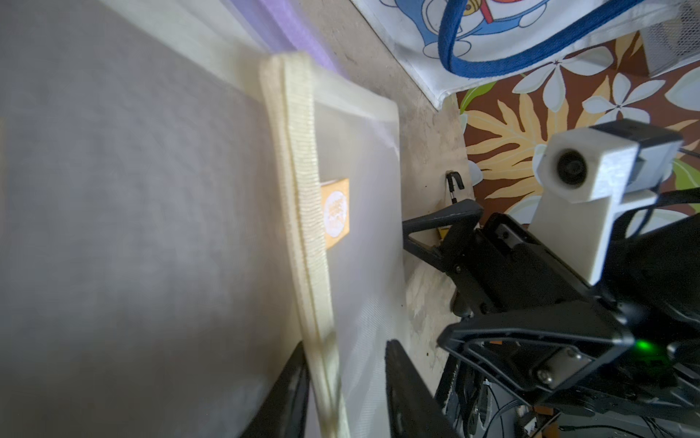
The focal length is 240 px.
How far from the spot at (634, 136) is the spot at (435, 27)? Measure in cm.
19.8 cm
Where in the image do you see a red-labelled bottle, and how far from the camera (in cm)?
No red-labelled bottle in this image
Point to any pencil pouch.
(299, 212)
The spot at (483, 237) is how far from the camera? Measure in cm.
20.8 cm
